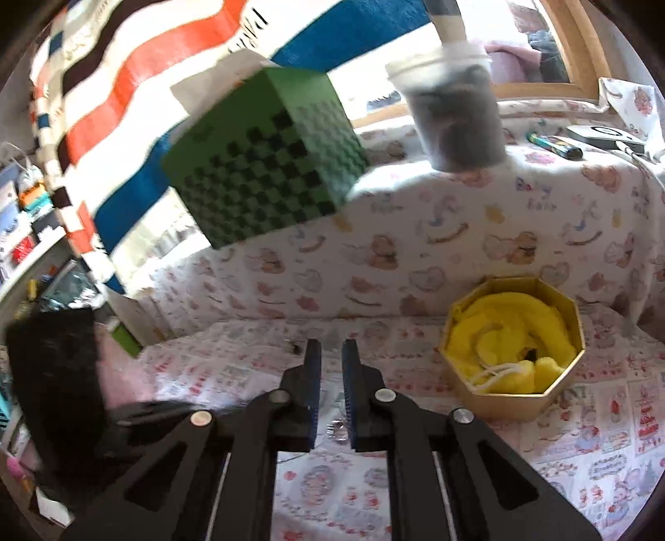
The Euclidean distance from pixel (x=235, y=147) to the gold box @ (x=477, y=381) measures 25 cm.
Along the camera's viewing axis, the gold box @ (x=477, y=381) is 13 cm out.
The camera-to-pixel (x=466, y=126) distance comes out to 15 cm.
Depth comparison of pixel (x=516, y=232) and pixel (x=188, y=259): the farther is pixel (x=188, y=259).
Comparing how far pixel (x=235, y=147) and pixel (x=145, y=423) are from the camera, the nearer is pixel (x=145, y=423).
